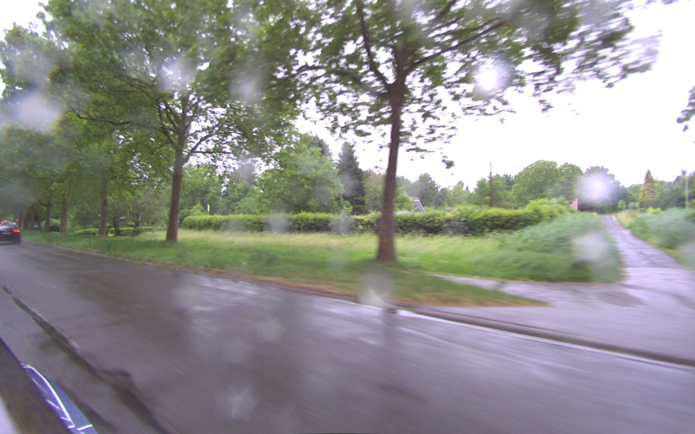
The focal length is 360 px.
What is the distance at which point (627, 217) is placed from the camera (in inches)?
1977

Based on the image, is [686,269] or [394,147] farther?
[686,269]

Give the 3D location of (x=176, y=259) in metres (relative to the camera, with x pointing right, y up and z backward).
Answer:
(-5.64, -1.44, -12.26)

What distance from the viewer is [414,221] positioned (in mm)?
27541

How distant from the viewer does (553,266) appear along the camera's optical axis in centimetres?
1367

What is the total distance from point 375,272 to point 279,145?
13602mm

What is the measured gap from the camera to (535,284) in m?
12.5

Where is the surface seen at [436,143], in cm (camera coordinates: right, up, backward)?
(369, 278, -1419)

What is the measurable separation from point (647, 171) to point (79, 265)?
94.4 metres

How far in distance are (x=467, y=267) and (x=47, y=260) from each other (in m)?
18.3

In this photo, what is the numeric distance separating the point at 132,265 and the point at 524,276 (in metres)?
14.4

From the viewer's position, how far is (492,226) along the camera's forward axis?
24.2m

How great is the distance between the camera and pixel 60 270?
12155mm

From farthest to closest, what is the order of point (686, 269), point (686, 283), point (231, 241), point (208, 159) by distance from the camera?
1. point (231, 241)
2. point (208, 159)
3. point (686, 269)
4. point (686, 283)

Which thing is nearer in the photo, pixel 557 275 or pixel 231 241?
pixel 557 275

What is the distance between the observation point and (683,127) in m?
20.2

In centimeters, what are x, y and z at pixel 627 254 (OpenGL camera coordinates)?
(1050, -138, -1329)

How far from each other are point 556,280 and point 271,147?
17.0 meters

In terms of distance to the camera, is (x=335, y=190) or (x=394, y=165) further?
(x=335, y=190)

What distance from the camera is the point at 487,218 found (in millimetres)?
24427

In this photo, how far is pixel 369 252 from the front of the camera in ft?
72.1

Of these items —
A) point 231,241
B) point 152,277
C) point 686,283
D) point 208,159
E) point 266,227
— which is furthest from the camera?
point 266,227

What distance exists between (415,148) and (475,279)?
18.0 ft
